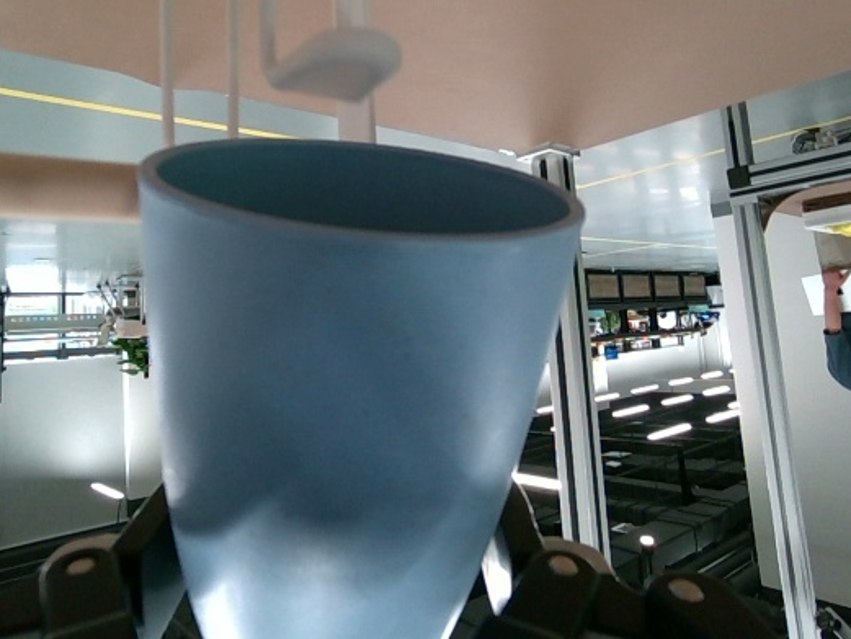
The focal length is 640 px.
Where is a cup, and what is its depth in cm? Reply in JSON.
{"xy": [353, 394], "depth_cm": 8.9}
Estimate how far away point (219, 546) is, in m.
0.11
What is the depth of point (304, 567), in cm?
10.2
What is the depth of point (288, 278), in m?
0.08
